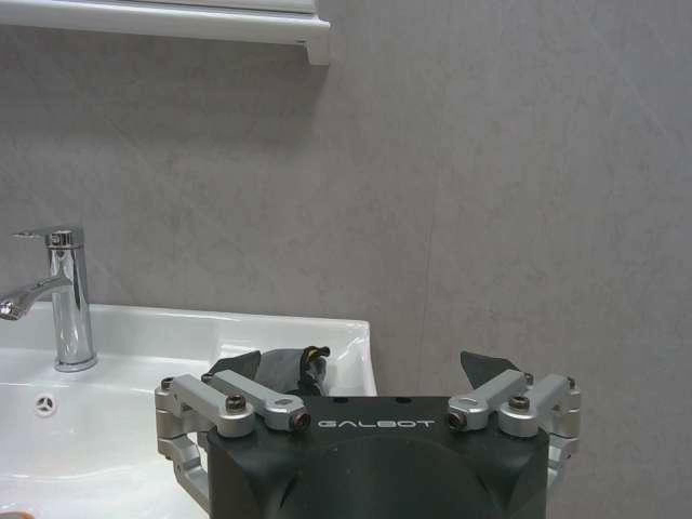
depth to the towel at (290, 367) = 47.1 centimeters
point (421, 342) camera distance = 64.9 centimeters
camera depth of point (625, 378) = 66.1 centimeters
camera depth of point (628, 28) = 58.5 centimeters
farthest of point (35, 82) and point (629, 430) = point (629, 430)
